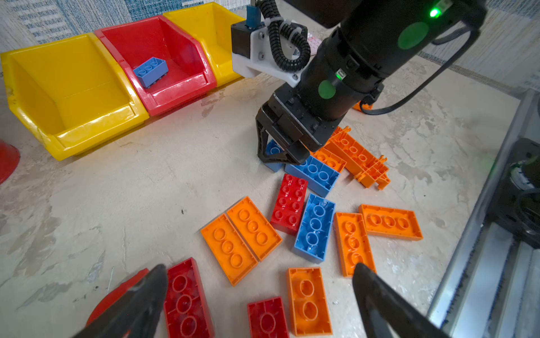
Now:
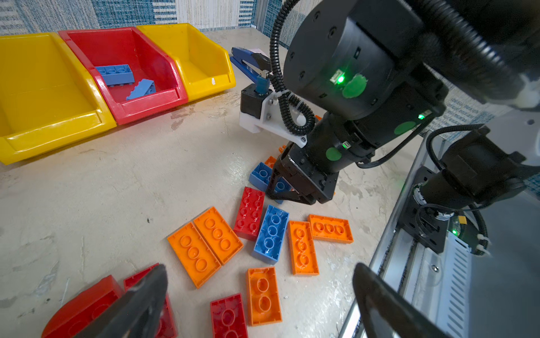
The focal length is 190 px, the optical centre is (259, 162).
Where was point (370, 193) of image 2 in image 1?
[443, 177]
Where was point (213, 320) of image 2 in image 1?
[250, 324]
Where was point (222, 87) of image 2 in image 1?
hidden
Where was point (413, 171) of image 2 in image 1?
[507, 145]
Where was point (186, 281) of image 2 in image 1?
[222, 277]
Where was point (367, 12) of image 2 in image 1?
moved
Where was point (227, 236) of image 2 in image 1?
[264, 229]
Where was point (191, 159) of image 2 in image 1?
[222, 146]
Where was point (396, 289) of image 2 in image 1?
[488, 303]
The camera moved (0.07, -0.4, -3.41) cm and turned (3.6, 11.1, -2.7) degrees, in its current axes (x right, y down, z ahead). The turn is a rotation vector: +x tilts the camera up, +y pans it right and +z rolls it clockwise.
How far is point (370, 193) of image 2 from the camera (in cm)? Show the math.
In image 1: (443, 177)
Lens distortion: small
Corrected for the turn = (443, 177) rotated by (-3.6, -11.1, 2.7) degrees = (382, 193)
Parallax in x = 382 - 370 = 12 px
Pixels from centre = 382 - 259 = 123 px
Depth = (focal length * move right - pixels from centre * move ahead) / parallax = (190 * 0.07 - 123 * (-3.41)) / 12 = (13.3 - (-419.43)) / 12 = 432.73 / 12 = 36.1 cm
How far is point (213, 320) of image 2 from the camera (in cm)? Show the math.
In image 1: (250, 324)
Lens distortion: small, but non-square pixels can throw off triangulation
Depth ≈ 17.9 cm
